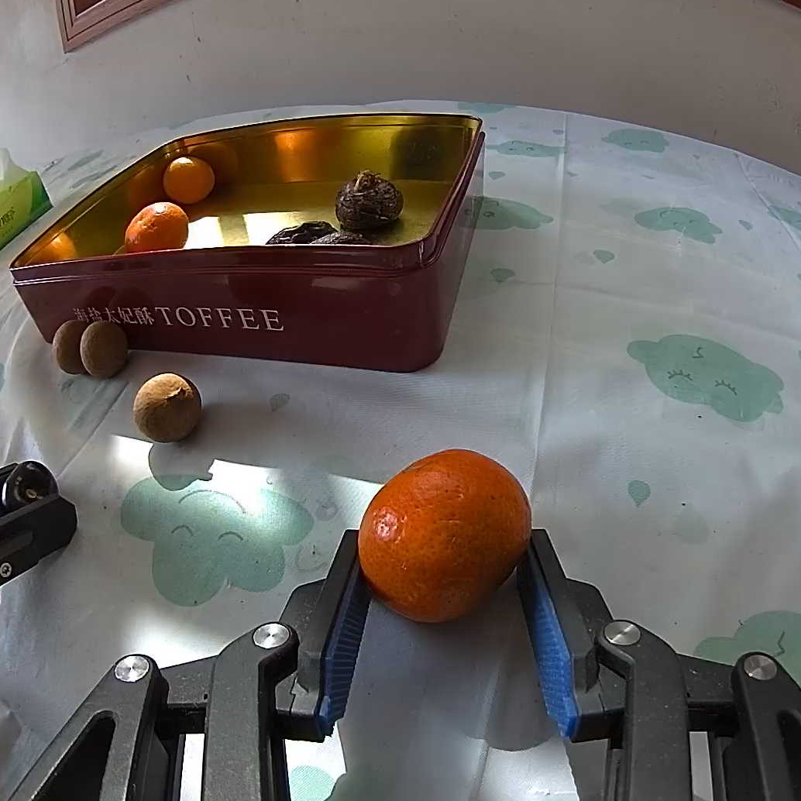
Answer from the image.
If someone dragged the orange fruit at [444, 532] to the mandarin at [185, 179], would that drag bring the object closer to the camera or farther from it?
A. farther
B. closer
A. farther
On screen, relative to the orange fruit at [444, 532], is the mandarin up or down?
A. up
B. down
A. up
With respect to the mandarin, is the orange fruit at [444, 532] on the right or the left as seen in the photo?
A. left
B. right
B. right
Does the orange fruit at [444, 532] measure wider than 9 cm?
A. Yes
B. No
B. No
